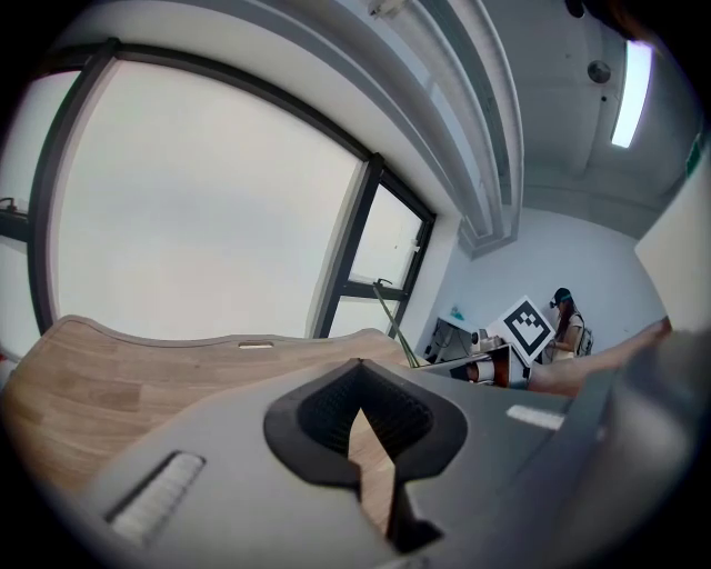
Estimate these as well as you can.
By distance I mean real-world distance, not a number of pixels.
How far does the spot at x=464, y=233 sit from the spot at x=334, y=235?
Roughly 1.46 meters
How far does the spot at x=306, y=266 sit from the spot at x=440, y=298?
Roughly 1.33 meters
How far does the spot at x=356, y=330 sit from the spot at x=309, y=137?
Roughly 1.41 meters
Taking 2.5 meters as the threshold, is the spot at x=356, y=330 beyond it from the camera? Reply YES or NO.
NO
